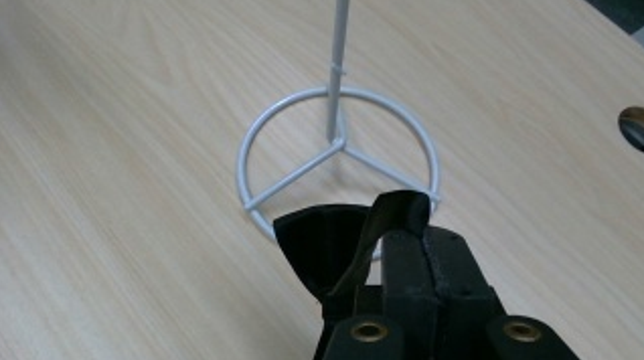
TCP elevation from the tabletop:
15.7 centimeters
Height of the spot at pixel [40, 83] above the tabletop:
0.0 centimeters
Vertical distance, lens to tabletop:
26.0 centimeters
